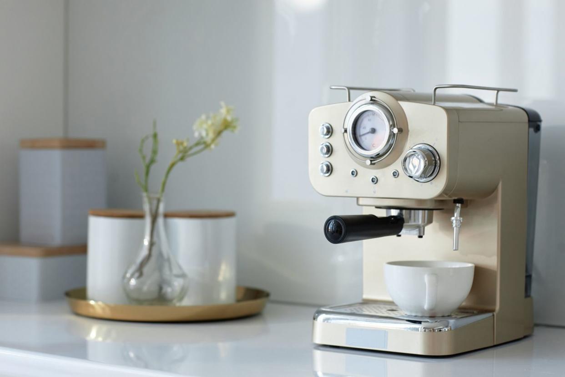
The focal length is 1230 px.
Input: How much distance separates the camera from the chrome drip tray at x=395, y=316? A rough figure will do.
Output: ~146 centimeters
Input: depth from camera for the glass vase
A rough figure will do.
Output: ~173 centimeters
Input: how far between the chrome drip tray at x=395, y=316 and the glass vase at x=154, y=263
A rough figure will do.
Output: ~42 centimeters
